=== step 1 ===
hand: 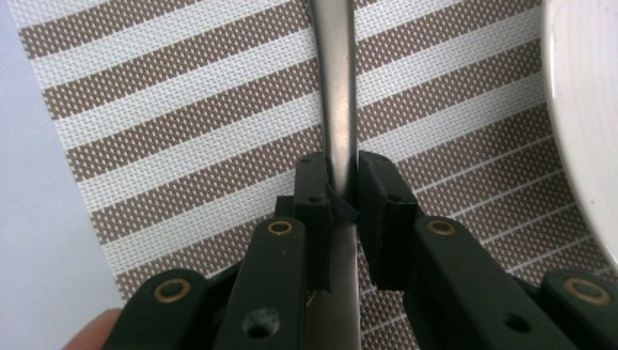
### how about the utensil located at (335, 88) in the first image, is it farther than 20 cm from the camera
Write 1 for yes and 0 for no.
0

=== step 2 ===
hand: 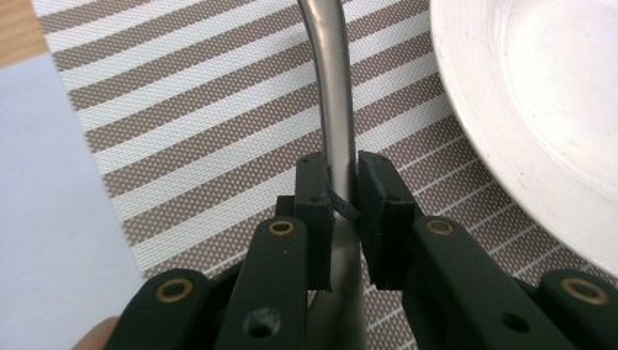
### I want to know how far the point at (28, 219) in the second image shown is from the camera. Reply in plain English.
The range from the camera to the point at (28, 219) in the second image shown is 13.0 cm.

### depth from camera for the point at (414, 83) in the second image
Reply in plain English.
The distance between the lens and the point at (414, 83) in the second image is 15.7 cm.

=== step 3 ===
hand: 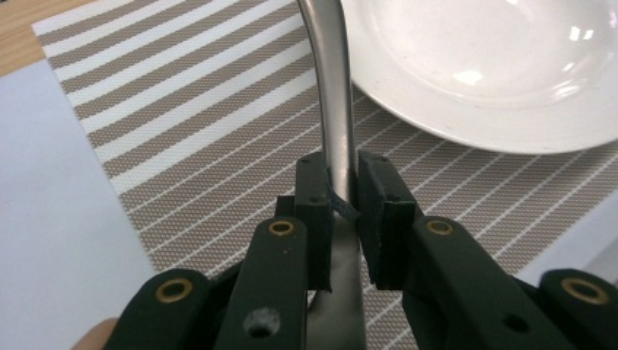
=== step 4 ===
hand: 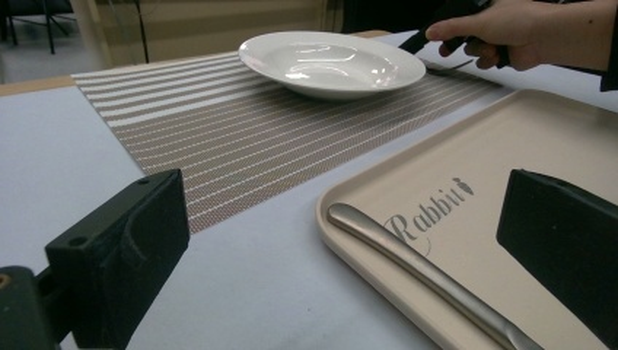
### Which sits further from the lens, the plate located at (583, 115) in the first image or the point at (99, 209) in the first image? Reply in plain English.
Out of the point at (99, 209) in the first image and the plate located at (583, 115) in the first image, the one further from the camera is the point at (99, 209) in the first image.

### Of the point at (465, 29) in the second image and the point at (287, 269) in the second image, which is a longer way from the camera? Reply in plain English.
Of the point at (465, 29) in the second image and the point at (287, 269) in the second image, the one with the larger depth is the point at (465, 29) in the second image.

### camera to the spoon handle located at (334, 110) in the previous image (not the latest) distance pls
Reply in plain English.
The distance from the camera to the spoon handle located at (334, 110) in the previous image (not the latest) is 10.1 cm.

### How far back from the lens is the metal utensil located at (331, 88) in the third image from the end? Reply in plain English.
Seen from the camera, the metal utensil located at (331, 88) in the third image from the end lies at a depth of 10.2 cm.

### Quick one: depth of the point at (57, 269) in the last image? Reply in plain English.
The z-distance from the camera to the point at (57, 269) in the last image is 5.5 cm.

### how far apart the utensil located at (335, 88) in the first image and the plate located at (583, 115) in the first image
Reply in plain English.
The real-world distance between the utensil located at (335, 88) in the first image and the plate located at (583, 115) in the first image is approximately 6.3 cm.

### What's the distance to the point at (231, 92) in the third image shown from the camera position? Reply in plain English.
The point at (231, 92) in the third image shown is at a depth of 19.6 cm.

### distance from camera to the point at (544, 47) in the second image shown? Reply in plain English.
In camera coordinates, the point at (544, 47) in the second image shown has a depth of 15.8 cm.

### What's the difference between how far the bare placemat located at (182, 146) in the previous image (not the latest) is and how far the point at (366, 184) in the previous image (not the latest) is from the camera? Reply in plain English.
Along the optical axis, the bare placemat located at (182, 146) in the previous image (not the latest) is offset behind the point at (366, 184) in the previous image (not the latest) by 9.0 cm.

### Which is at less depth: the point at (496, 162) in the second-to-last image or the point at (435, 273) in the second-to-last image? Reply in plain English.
The point at (496, 162) in the second-to-last image and the point at (435, 273) in the second-to-last image differ in depth, and the closer of them is the point at (435, 273) in the second-to-last image.

